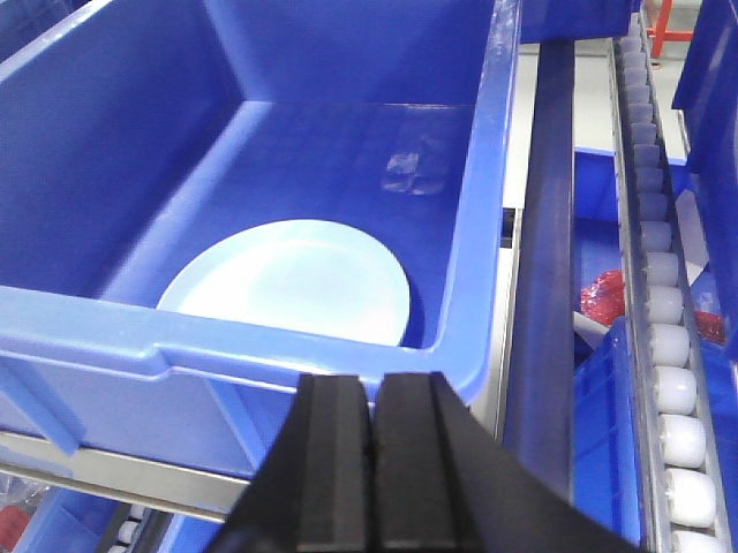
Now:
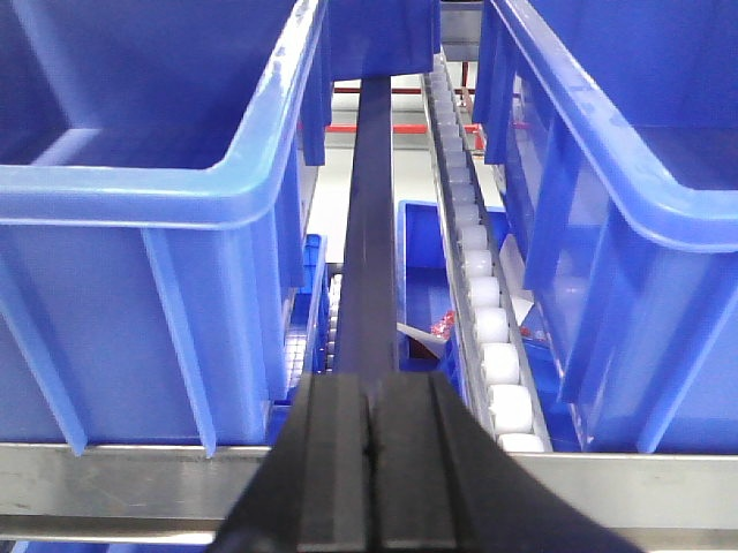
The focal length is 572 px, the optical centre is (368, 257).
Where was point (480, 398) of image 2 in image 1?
[660, 485]
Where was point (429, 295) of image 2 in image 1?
[583, 250]
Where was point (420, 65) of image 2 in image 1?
[613, 28]
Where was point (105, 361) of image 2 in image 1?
hidden
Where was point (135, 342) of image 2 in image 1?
hidden
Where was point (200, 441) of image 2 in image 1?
hidden
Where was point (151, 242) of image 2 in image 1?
hidden
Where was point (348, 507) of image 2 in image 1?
on the gripper
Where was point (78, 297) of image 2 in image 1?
hidden
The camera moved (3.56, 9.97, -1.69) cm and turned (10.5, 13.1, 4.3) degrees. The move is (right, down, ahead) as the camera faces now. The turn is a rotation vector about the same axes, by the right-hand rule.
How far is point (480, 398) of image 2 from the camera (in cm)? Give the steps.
Same point in image 1: (660, 485)
Lens distortion: small
With the camera's turn undone = (660, 485) rotated by (-10.5, -13.1, -4.3) degrees = (547, 571)
Parallax in y = 571 - 398 = 173 px
Pixels from centre = 571 - 257 = 314 px
Depth = (focal length · move down - pixels from centre · move ahead) / parallax = (572 · 9.97 - 314 · (-1.69)) / 173 = (5702.84 - (-530.66)) / 173 = 6233.5 / 173 = 36.0 cm
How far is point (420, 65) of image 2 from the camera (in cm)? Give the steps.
Same point in image 1: (613, 28)
Lens distortion: small
With the camera's turn undone = (613, 28) rotated by (-10.5, -13.1, -4.3) degrees = (449, 142)
Parallax in y = 142 - 65 = 77 px
Pixels from centre = 142 - 257 = -115 px
Depth = (focal length · move down - pixels from centre · move ahead) / parallax = (572 · 9.97 - (-115) · (-1.69)) / 77 = (5702.84 - 194.35) / 77 = 5508.49 / 77 = 71.5 cm
